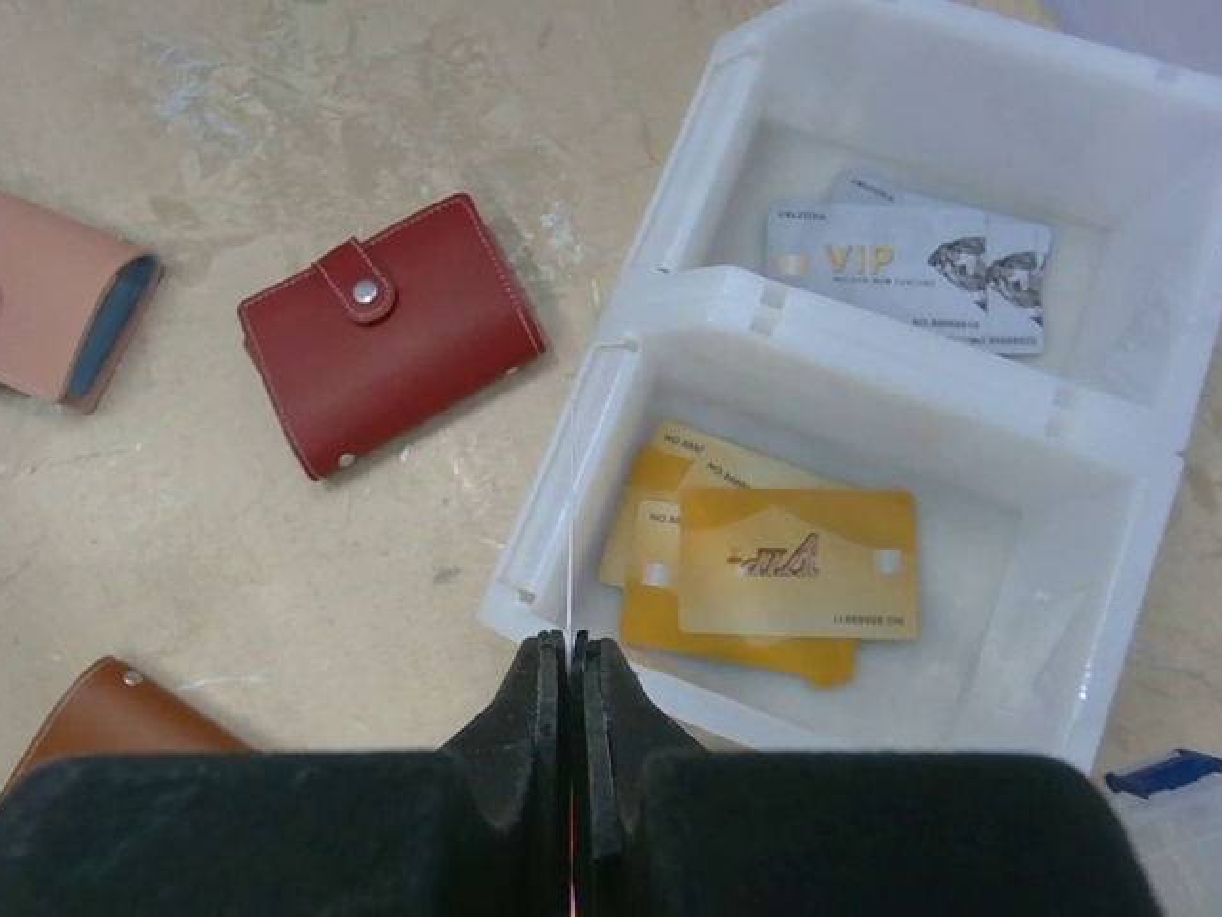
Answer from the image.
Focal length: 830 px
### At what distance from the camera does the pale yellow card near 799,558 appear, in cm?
Estimated at 30.4 cm.

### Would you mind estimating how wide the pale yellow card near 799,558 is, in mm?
Probably around 54 mm.

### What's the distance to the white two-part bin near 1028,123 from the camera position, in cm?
Its depth is about 28.7 cm.

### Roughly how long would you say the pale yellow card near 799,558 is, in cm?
8.7 cm or so.

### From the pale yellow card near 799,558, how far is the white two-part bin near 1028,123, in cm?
Straight line: 17.2 cm.

